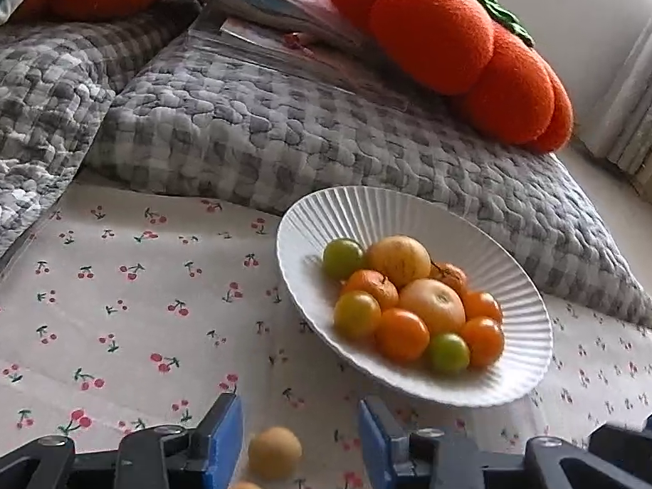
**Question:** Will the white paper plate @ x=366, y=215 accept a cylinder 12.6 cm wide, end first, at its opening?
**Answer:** Yes

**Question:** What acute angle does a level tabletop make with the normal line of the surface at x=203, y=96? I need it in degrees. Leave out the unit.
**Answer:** 84

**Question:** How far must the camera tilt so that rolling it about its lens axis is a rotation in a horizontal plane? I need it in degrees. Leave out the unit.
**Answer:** 54

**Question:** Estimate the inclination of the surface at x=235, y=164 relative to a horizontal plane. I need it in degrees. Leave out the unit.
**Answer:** 67

